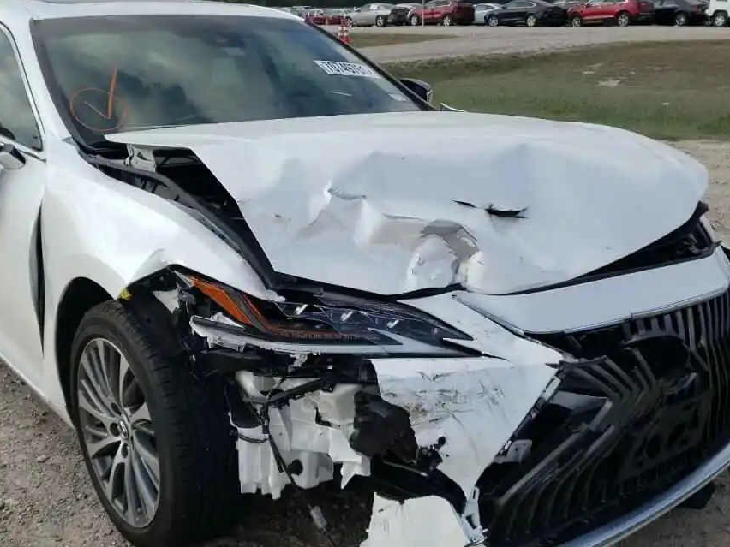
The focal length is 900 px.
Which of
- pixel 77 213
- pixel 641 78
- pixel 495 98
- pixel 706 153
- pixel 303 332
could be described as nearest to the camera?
pixel 303 332

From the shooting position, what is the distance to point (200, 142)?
272 cm

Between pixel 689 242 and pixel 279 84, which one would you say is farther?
pixel 279 84

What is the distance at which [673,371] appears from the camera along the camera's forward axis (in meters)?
2.41

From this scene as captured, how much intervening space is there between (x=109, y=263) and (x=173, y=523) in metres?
0.76

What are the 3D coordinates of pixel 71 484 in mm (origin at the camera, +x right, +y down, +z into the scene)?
(-1045, 753, 3165)

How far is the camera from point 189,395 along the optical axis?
2.39 meters

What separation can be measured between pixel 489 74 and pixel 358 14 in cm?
3335

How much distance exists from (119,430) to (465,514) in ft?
3.80

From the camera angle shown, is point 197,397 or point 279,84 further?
point 279,84

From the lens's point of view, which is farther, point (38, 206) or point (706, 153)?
point (706, 153)

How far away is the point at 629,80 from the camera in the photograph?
59.9 feet

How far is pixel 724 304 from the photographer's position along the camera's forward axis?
106 inches

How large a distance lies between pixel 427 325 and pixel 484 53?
21.9 metres

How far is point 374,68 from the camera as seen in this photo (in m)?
4.31

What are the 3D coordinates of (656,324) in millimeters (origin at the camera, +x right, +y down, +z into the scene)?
(774, 134, 2415)

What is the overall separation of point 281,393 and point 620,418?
2.75ft

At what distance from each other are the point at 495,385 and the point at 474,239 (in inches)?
18.1

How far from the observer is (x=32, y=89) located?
3283mm

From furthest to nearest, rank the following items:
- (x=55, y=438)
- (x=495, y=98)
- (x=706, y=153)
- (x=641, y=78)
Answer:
(x=641, y=78)
(x=495, y=98)
(x=706, y=153)
(x=55, y=438)

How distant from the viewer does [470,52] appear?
2347 centimetres

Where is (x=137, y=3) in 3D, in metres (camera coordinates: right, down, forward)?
(-1.01, -1.20, 3.96)

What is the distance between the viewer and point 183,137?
2.82 metres
